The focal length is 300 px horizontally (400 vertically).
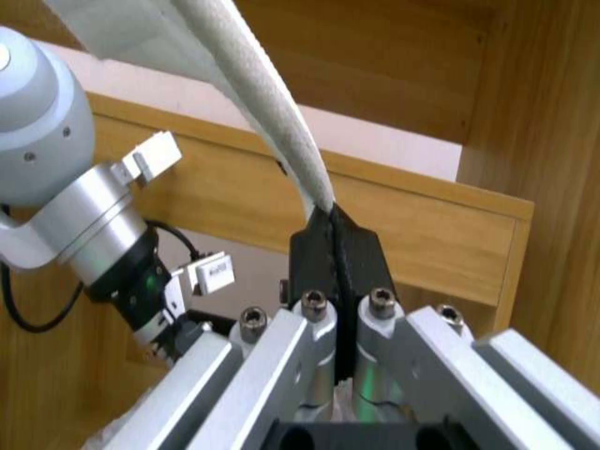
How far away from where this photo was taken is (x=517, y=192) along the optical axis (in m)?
0.46

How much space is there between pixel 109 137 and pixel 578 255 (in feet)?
1.61

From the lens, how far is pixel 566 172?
36.9cm

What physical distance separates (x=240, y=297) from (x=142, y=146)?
2.423 feet

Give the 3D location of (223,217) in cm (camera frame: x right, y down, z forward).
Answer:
(-6.8, -0.5, 26.7)

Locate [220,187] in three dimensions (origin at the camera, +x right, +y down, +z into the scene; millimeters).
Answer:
(-69, -24, 262)

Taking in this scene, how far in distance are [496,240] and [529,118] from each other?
26.4 centimetres

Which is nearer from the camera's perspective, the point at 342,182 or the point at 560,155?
the point at 342,182

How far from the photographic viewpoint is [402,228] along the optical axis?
0.904ft

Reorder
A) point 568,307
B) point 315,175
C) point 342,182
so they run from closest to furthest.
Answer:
point 315,175 < point 342,182 < point 568,307

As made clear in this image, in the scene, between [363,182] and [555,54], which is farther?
[555,54]

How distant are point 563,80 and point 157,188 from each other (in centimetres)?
50.0

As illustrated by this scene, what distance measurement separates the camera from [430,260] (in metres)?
0.28

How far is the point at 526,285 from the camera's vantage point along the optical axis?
1.345 feet

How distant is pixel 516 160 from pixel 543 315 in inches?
7.34

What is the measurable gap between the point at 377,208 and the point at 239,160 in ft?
0.41

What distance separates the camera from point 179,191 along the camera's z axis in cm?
26.3

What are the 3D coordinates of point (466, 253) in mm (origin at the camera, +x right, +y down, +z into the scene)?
(156, 21, 284)

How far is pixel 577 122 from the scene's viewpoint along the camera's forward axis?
363 mm

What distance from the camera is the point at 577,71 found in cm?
37.3

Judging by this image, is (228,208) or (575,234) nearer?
(228,208)

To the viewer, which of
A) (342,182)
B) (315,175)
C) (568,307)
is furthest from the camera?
(568,307)

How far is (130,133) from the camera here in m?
0.25
